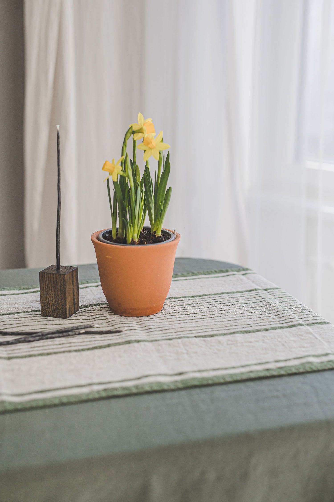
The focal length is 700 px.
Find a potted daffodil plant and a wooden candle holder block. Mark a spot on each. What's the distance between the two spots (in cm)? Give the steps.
Potted daffodil plant: at (129, 234), depth ≈ 102.2 cm
Wooden candle holder block: at (59, 291), depth ≈ 101.5 cm
Difference across the image ≈ 13.1 cm
Depth difference = 102.2 − 101.5 = 0.7 cm
Total distance = √(difference across the image² + depth difference²) = √(13.1² + 0.7²) = 13.1 cm
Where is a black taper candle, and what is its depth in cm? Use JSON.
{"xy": [58, 205], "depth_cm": 102.8}
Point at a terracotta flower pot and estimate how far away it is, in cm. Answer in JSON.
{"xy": [135, 275], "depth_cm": 101.2}
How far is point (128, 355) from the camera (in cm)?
91.1
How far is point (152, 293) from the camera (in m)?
1.02
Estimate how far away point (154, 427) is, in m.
0.78
